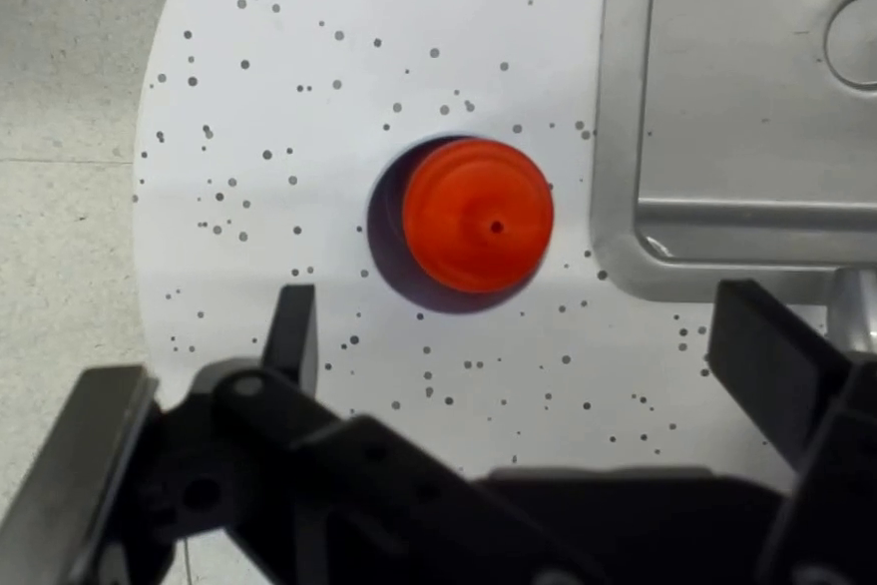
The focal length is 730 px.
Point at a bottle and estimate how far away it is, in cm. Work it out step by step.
Pixel: (477, 216)
Edge pixels: (473, 295), (481, 137)
Size in the image = √((481 − 473)² + (295 − 137)²) = 158 px
Physical size ≈ 3.4 cm
Depth = focal length × physical size ÷ size in the image = 730 × 3.4 ÷ 158 = 15.7 cm
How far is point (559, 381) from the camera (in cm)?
26.0
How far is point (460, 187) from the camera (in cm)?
15.6
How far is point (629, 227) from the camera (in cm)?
24.4
